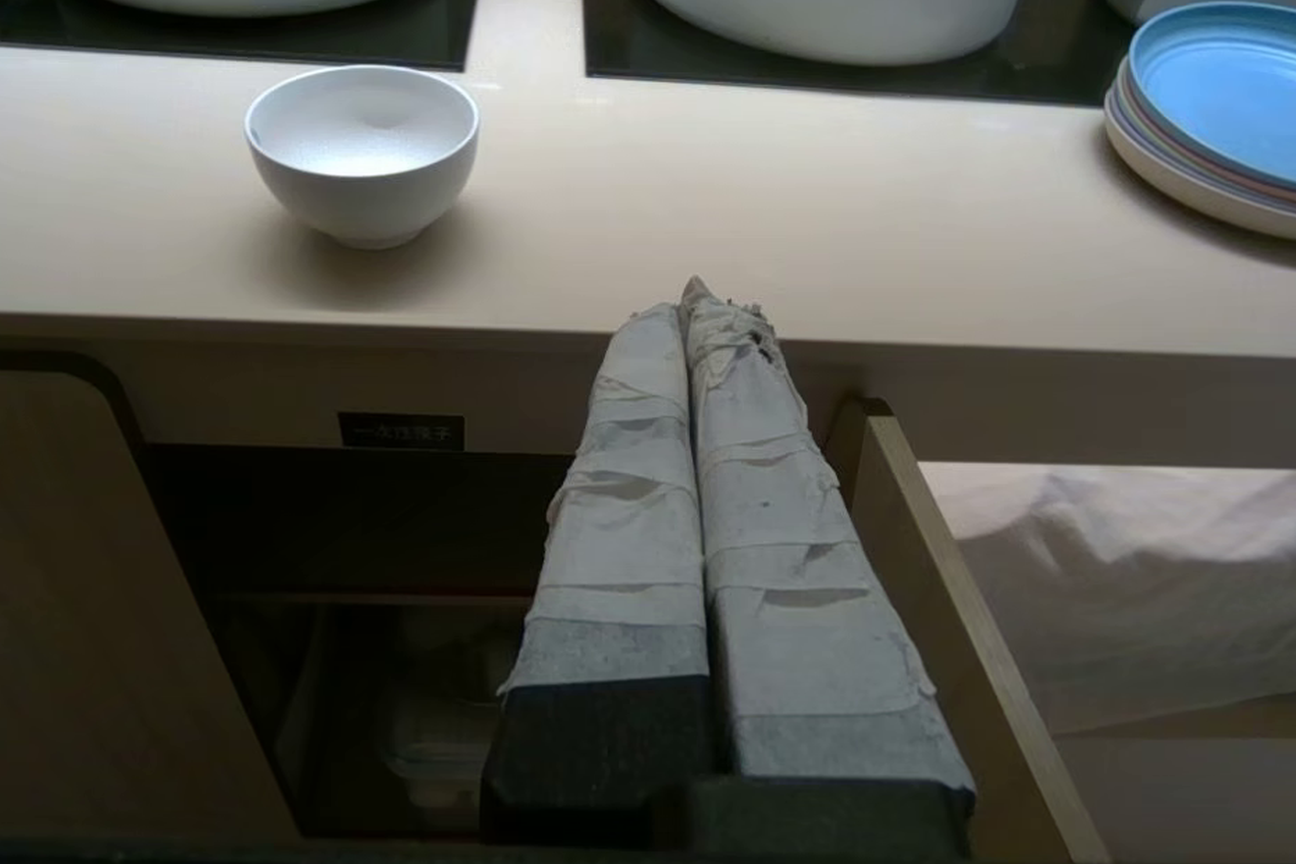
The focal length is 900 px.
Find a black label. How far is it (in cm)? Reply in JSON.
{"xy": [399, 433], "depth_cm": 49.7}
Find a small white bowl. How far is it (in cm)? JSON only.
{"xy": [365, 152], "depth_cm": 50.4}
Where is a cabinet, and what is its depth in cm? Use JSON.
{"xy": [344, 568], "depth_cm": 79.5}
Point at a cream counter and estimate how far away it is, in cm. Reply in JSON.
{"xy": [830, 235], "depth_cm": 51.8}
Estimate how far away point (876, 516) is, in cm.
46.3
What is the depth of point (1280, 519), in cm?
78.6
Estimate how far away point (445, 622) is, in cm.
97.5
